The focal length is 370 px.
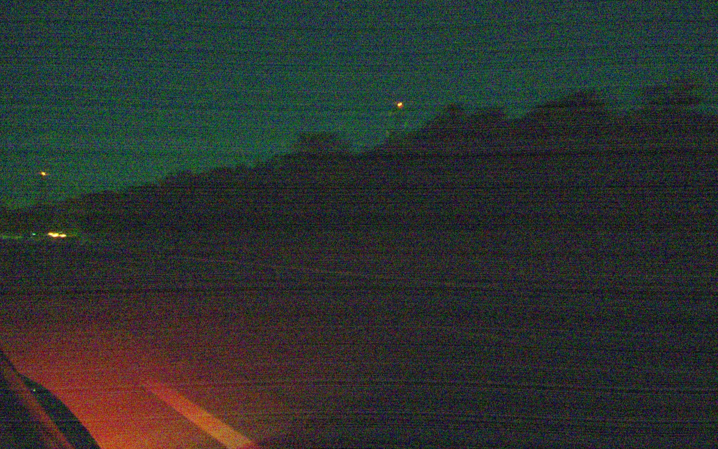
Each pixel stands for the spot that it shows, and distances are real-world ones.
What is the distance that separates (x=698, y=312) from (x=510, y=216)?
31.5 m

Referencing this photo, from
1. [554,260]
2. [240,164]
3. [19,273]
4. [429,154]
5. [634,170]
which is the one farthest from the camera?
[240,164]

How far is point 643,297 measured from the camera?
703 centimetres

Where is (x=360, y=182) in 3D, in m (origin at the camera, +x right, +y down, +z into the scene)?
(1.11, -6.19, 58.94)

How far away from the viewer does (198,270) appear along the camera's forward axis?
41.8 ft

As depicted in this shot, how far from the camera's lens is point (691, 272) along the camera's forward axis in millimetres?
7244

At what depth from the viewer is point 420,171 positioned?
4611 cm

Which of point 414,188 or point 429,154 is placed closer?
point 414,188

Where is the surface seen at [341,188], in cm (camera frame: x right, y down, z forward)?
(-160, -451, 5004)

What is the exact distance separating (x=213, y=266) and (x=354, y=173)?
43.3 meters

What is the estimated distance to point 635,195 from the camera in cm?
3105

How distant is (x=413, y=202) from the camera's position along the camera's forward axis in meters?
42.6

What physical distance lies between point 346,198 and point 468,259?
40741mm

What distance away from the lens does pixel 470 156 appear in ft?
125

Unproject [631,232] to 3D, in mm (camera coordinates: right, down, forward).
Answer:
(23354, 753, 31341)

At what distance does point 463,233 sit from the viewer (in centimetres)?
3901

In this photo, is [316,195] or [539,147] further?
[316,195]

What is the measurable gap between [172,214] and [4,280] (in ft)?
227

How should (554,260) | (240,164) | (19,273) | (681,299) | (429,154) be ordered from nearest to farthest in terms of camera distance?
(681,299) < (554,260) < (19,273) < (429,154) < (240,164)

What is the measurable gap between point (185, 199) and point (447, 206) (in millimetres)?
56051

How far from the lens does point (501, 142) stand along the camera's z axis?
44275 mm

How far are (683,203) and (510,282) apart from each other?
30.7 m
